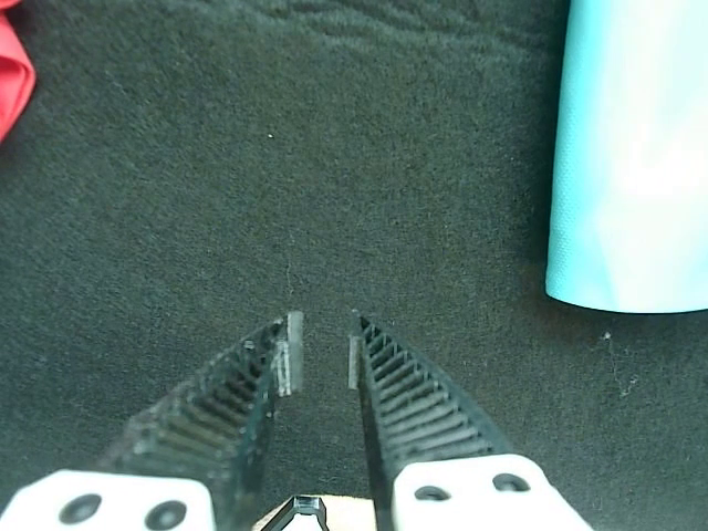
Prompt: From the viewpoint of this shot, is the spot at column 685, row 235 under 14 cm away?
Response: No

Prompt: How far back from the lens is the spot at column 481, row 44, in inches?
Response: 6.9 in

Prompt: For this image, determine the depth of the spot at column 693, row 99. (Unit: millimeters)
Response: 165 mm

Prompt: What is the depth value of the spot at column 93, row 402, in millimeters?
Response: 213 mm

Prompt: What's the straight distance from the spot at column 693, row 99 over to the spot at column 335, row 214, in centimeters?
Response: 12.5 cm

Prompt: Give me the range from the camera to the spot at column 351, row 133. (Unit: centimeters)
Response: 18.3 cm

